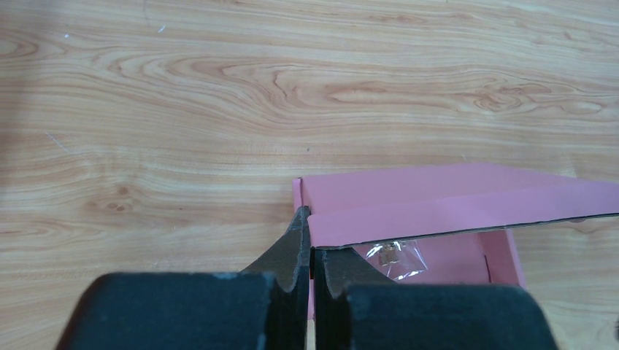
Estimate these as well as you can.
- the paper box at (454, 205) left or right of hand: right
